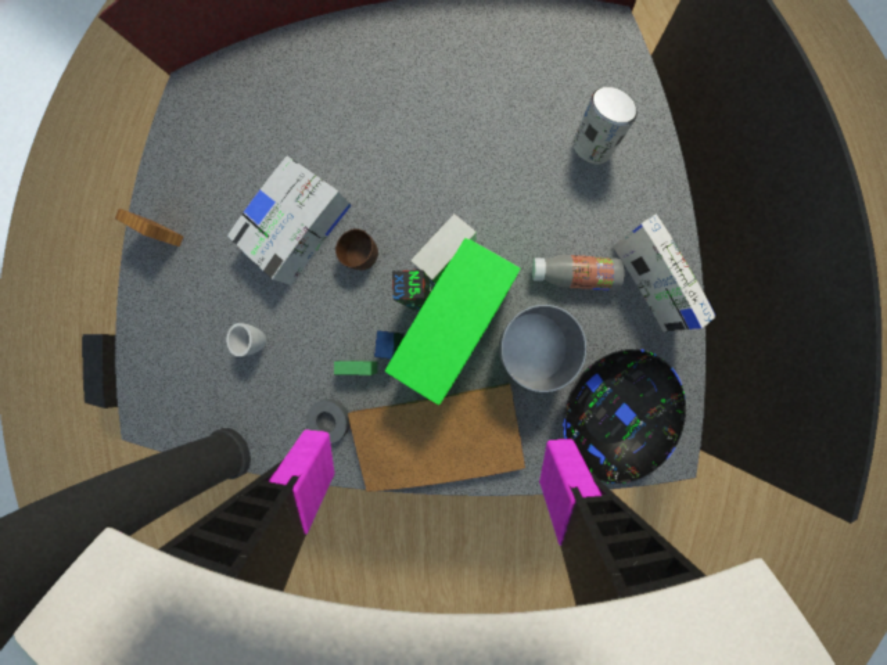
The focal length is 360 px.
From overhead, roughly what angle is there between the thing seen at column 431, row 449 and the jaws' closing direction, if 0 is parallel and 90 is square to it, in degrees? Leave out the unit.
13
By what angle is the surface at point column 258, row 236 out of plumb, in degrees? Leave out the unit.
90
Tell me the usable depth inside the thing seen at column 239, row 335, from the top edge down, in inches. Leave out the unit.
1.8
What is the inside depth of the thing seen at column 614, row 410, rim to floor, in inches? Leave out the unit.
2.2
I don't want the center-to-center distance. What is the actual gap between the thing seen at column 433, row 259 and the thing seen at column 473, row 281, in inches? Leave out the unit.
0.5
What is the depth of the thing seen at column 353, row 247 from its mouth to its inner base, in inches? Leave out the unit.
1.5
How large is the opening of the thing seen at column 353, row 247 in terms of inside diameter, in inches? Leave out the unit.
2.1
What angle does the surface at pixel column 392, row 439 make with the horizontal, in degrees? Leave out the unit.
0
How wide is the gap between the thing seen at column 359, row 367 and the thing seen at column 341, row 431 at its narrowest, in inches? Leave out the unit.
1.7
